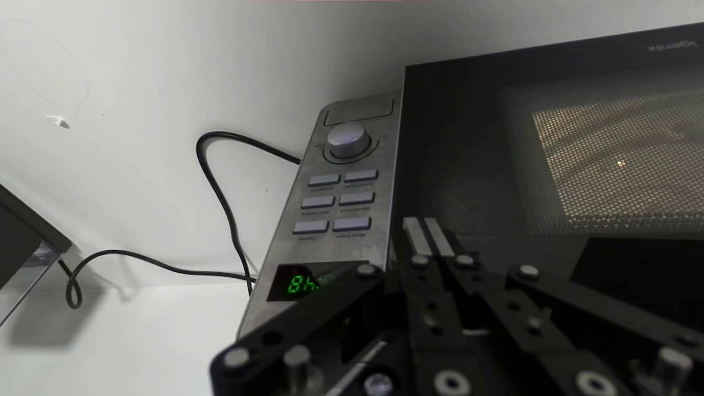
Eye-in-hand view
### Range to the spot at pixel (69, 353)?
65.7 centimeters.

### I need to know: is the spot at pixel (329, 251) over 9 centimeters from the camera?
Yes.

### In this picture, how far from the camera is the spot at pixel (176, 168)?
46.4 centimeters.

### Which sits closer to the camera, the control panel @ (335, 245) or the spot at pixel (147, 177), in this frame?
The control panel @ (335, 245).

